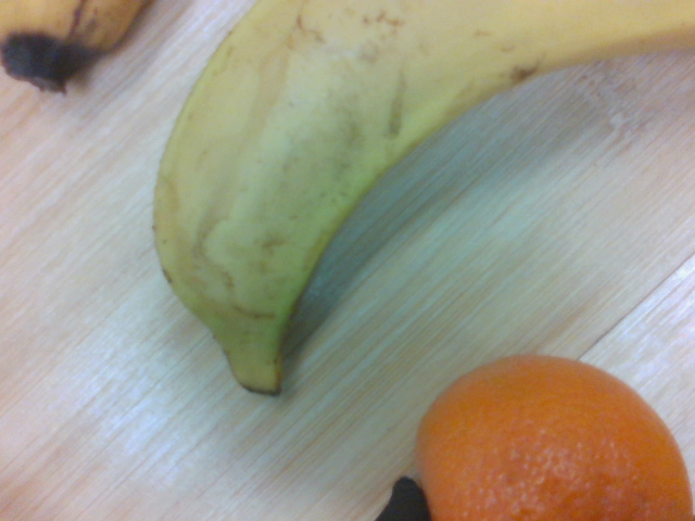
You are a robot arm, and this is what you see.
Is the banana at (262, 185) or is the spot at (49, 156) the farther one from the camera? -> I think the spot at (49, 156).
